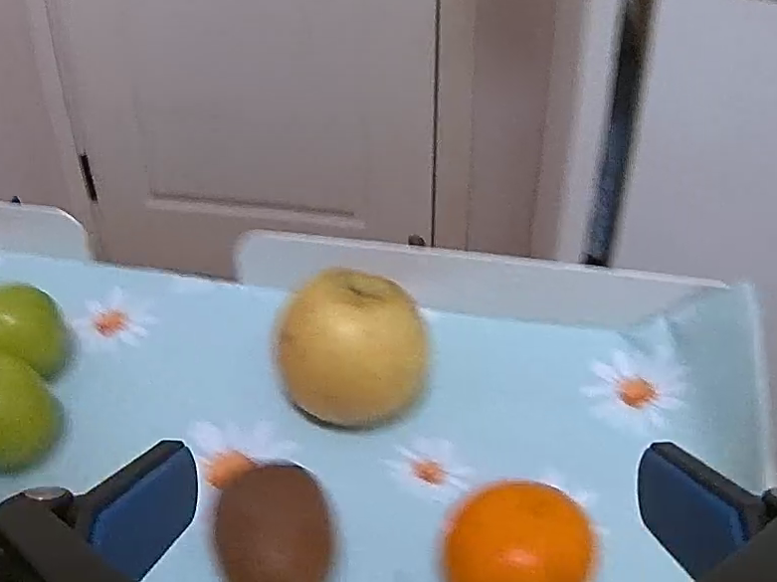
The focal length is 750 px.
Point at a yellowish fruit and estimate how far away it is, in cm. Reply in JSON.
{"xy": [349, 338], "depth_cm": 31.8}
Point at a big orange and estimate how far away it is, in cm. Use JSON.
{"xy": [520, 544], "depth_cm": 24.8}
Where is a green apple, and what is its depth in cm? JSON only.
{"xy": [1, 415], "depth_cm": 29.2}
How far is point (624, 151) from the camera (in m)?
0.42
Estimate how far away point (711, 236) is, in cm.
43.6
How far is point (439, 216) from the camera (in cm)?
142.4
